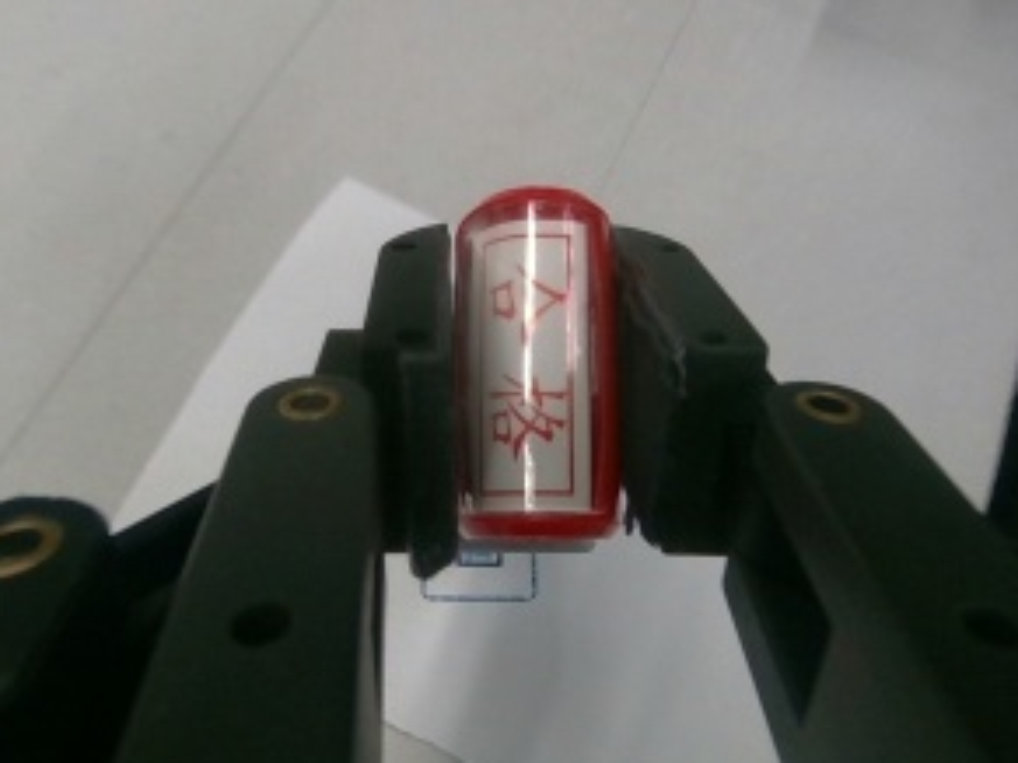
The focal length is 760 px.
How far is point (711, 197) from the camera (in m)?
0.19
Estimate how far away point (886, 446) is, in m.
0.07
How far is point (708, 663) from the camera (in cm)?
15.5
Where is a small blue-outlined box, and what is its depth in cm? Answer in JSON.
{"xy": [484, 579], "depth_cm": 15.9}
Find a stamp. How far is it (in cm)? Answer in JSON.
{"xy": [533, 372], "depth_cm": 10.0}
